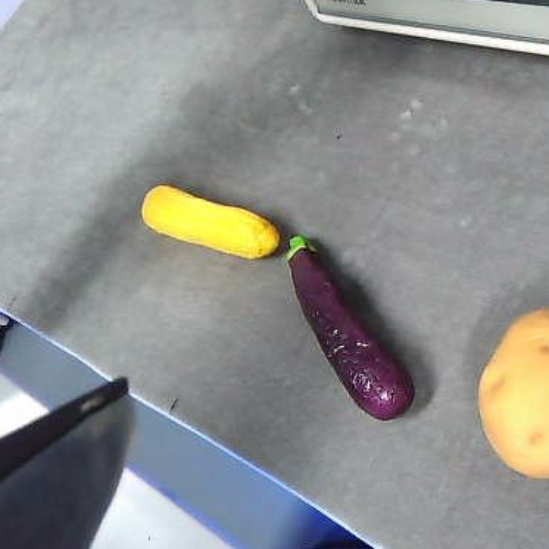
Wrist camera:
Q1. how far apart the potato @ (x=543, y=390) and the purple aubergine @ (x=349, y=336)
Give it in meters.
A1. 0.131

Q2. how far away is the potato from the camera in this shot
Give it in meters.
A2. 0.343

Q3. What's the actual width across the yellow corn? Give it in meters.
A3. 0.035

